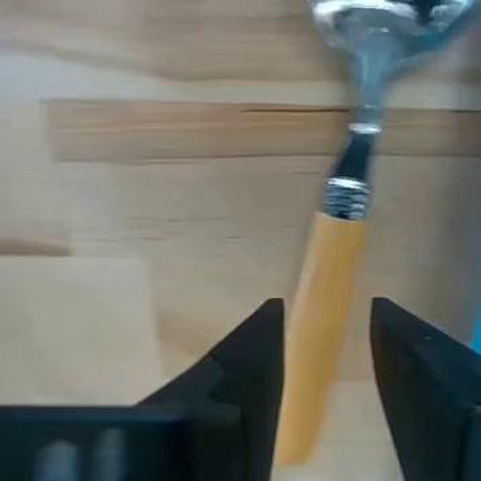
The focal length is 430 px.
Operator: Where along the depth axis is the spoon at (329,254), counting from the camera, in centimeters? Roughly is fine. Format: JSON
Robot: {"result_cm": 12}
